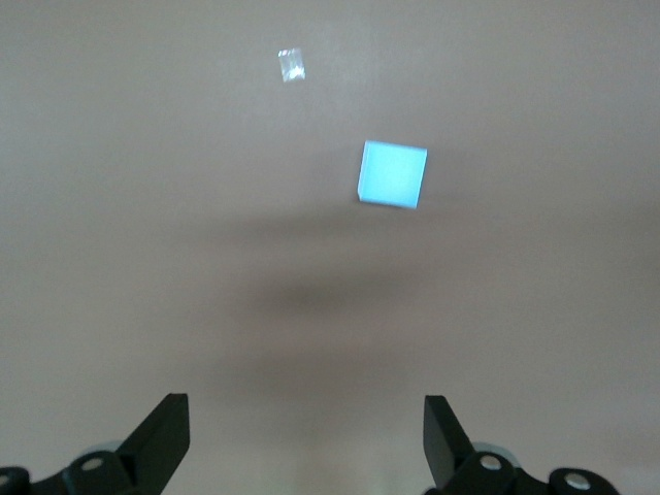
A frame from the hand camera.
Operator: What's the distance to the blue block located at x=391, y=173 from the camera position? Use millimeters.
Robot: 443
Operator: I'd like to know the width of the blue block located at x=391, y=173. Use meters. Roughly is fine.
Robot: 0.07
